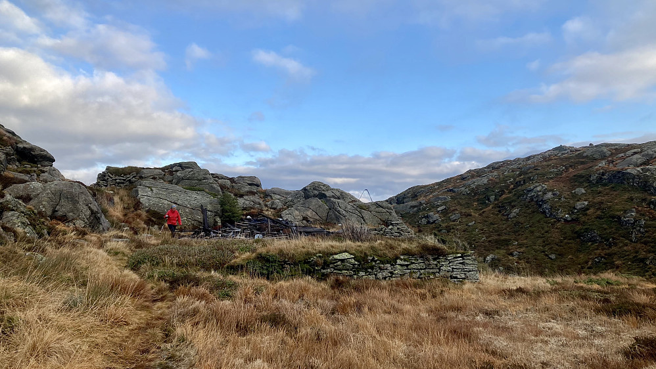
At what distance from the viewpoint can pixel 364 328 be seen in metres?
6.14

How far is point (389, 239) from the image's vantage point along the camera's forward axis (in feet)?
50.2

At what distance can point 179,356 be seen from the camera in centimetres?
416

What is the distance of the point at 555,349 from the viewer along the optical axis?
17.7ft

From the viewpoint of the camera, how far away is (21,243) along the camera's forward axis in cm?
696

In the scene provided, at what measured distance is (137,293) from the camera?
21.2 ft

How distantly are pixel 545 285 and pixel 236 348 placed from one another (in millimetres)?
14275

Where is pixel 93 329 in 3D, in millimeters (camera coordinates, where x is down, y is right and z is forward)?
(2135, -3446, 4273)

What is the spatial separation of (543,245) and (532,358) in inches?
2010

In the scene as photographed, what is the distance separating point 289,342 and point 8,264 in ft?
16.9

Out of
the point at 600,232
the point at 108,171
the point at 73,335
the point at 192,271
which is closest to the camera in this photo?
the point at 73,335

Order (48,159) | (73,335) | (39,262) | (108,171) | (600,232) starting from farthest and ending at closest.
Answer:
(600,232) → (108,171) → (48,159) → (39,262) → (73,335)

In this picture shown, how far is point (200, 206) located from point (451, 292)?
1965cm

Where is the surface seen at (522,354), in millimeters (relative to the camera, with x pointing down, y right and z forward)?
(2977, 3403, 5105)

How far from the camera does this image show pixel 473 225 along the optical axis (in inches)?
2489

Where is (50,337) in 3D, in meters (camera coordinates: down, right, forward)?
(1.89, -3.43, 3.60)

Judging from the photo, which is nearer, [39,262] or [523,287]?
[39,262]

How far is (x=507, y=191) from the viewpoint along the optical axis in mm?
76125

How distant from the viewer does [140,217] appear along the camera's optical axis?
2052cm

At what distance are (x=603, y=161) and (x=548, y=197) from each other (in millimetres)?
24380

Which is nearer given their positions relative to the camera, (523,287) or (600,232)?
(523,287)

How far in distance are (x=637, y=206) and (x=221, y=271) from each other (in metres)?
61.9

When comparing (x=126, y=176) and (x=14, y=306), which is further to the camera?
(x=126, y=176)
